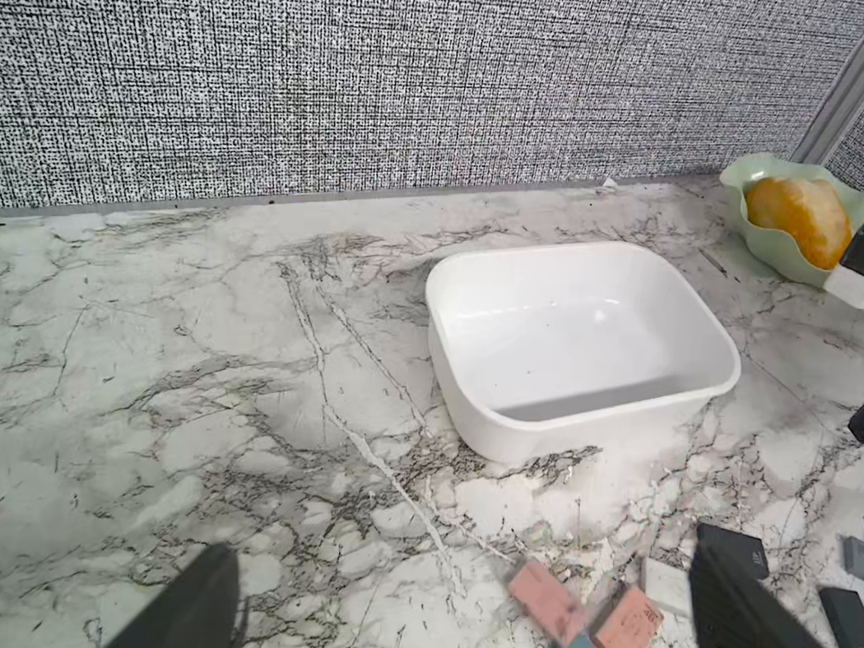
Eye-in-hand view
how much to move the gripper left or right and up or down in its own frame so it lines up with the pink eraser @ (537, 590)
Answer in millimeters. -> 51 mm to the right and 239 mm down.
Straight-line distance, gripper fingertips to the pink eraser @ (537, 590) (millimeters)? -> ~289 mm.
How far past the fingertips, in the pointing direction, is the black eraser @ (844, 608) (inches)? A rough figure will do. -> ~7 in.
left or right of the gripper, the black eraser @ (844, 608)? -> Right.
